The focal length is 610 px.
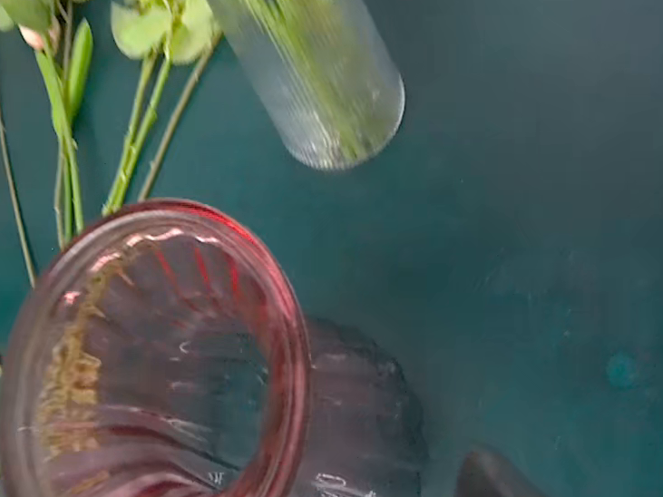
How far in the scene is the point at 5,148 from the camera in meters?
0.505

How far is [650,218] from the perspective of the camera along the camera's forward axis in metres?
0.374

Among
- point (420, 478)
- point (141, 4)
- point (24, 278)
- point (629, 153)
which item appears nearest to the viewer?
point (420, 478)

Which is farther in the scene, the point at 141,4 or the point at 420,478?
the point at 141,4

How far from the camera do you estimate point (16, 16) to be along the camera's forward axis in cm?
47.4

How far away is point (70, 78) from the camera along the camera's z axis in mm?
487

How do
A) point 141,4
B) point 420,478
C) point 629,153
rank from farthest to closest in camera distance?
point 141,4, point 629,153, point 420,478

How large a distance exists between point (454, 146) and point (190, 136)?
191 millimetres

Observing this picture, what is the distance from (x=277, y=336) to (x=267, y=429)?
0.075ft

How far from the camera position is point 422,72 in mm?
431

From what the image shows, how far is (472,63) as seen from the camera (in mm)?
425

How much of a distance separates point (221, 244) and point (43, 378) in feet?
0.220

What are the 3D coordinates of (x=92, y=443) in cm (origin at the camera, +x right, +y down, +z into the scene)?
(-7.4, 5.6, 18.7)

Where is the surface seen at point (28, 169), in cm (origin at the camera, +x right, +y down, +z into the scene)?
(-26.6, -6.3, 49.3)

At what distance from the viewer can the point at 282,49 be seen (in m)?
0.330

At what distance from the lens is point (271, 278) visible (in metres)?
0.181

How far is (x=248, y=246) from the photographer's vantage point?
0.611ft

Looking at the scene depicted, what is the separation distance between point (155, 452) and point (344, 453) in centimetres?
8.0

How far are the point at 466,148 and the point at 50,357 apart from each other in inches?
11.65

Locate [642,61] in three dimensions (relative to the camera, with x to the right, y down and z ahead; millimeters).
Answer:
(176, -106, 400)

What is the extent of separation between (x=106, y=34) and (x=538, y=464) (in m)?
0.442
